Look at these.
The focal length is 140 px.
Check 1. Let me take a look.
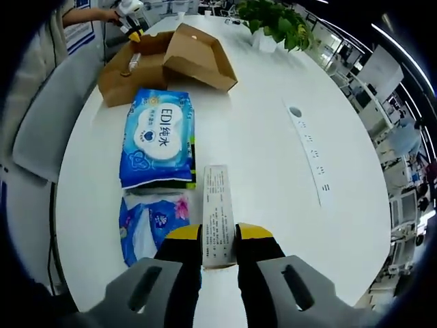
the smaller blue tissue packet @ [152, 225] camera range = 13.4 cm.
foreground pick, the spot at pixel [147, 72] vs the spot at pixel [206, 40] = The spot at pixel [147, 72].
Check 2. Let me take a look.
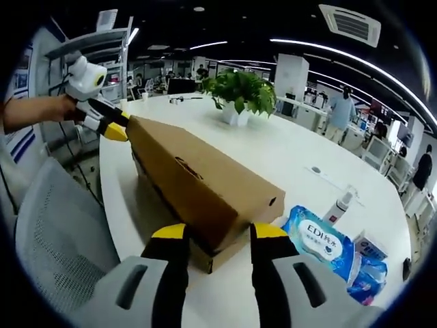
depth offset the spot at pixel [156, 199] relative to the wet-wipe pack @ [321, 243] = 11.2 cm.
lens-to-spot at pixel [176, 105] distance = 104.4 cm.
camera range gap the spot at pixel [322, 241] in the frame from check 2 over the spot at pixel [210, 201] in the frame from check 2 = 7.2 cm.
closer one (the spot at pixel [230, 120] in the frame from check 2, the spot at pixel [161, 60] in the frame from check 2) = The spot at pixel [230, 120] in the frame from check 2.
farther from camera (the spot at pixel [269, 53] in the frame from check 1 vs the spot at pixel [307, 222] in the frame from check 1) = The spot at pixel [269, 53] in the frame from check 1.
